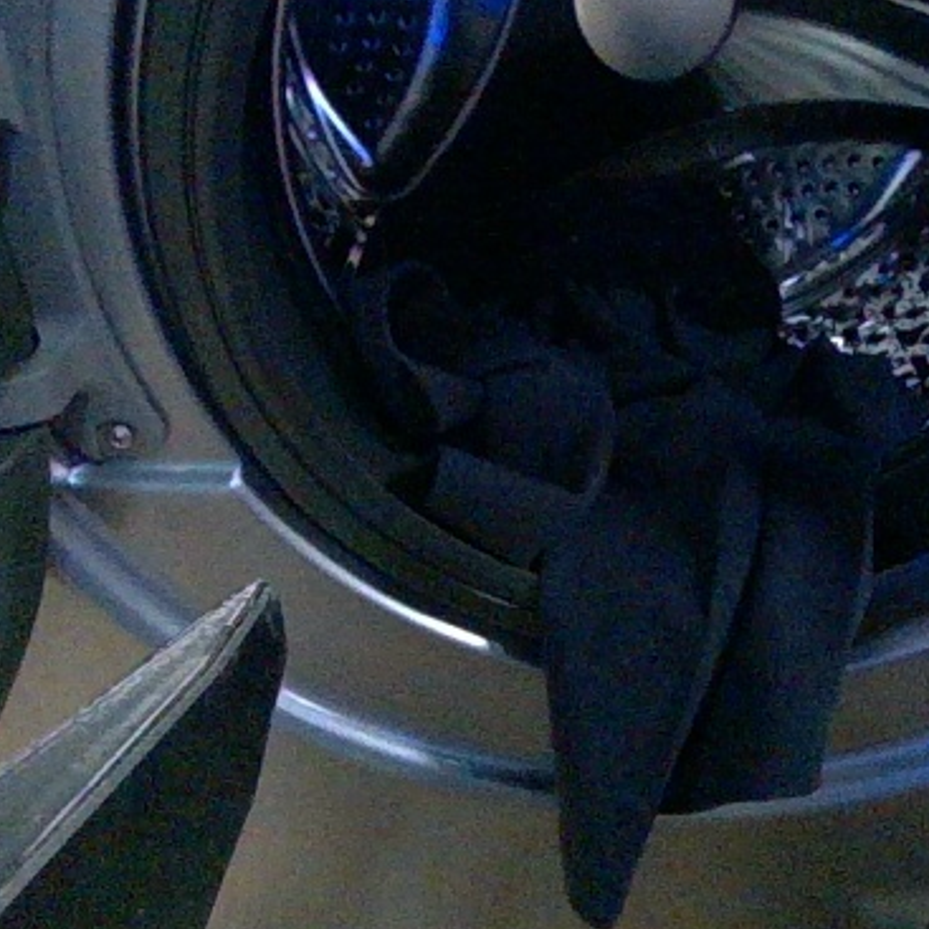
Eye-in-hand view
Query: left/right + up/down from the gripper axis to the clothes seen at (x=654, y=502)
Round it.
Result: right: 2 cm, down: 16 cm
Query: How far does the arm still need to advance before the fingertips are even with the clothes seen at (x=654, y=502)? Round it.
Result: 27 cm
